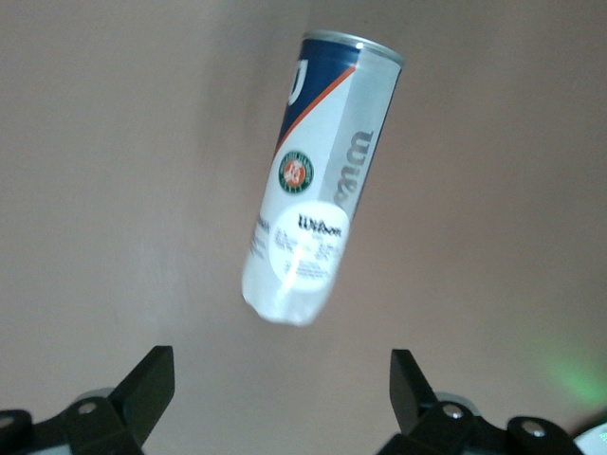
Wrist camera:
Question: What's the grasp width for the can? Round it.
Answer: 0.07 m

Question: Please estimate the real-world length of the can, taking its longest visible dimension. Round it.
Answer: 0.21 m

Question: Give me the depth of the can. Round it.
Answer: 0.24 m

